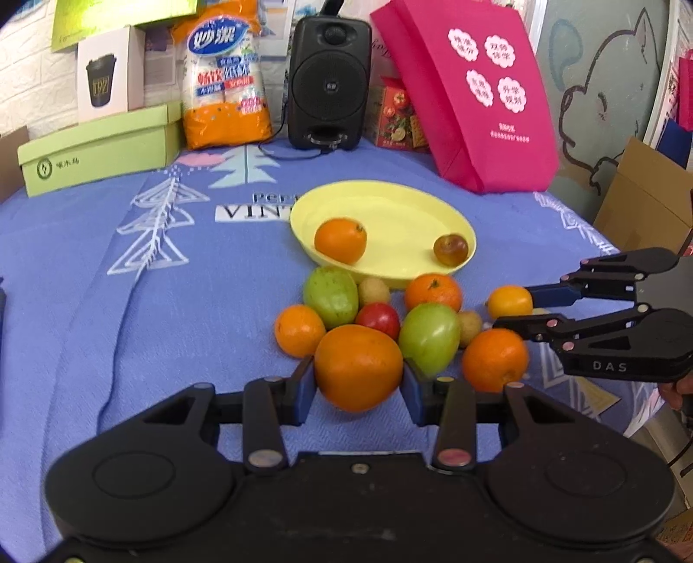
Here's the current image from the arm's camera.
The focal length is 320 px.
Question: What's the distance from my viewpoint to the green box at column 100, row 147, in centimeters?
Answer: 32.3 cm

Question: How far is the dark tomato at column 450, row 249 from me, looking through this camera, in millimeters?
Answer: 279 mm

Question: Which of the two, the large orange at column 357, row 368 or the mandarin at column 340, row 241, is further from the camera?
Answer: The mandarin

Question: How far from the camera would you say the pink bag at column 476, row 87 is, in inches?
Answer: 17.7 in

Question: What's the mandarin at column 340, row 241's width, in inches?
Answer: 1.7 in

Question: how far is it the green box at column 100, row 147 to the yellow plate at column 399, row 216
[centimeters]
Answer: 43.9 cm

